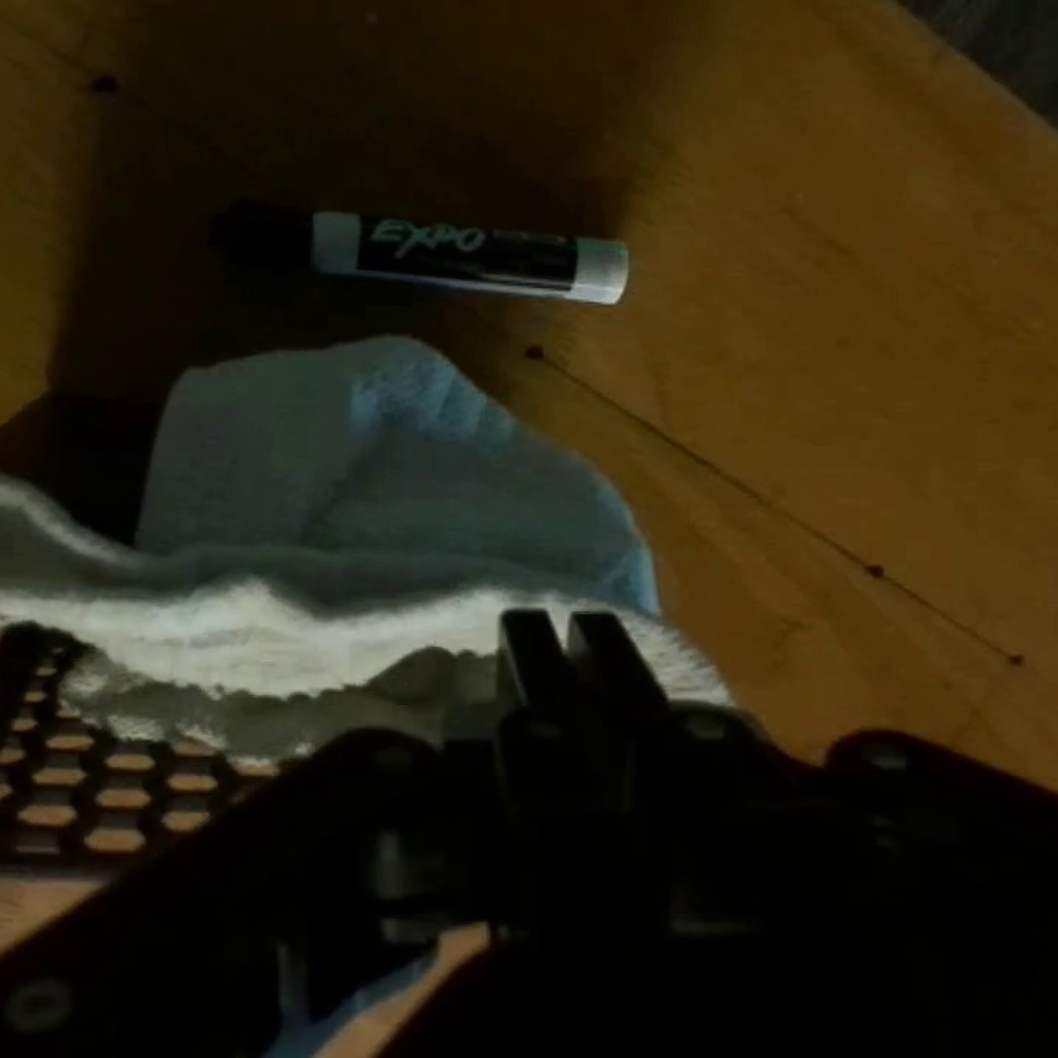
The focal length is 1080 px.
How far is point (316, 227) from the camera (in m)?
0.303
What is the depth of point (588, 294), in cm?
31.7
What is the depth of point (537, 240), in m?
0.312
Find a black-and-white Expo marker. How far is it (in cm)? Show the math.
Position in the image: (468, 254)
Opposite edges: (211, 230), (628, 275)
Apparent size = √((628 − 211)² + (275 − 230)²) = 419 px
Real size ≈ 12.1 cm
Depth = focal length × real size / apparent size = 1080 × 12.1 / 419 = 31.2 cm
